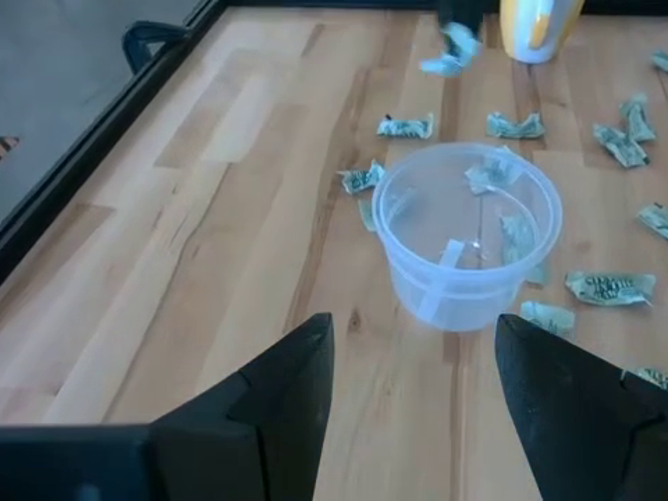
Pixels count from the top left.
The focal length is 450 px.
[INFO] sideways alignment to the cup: 6.0 centimeters to the right
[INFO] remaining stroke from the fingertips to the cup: 23.1 centimeters
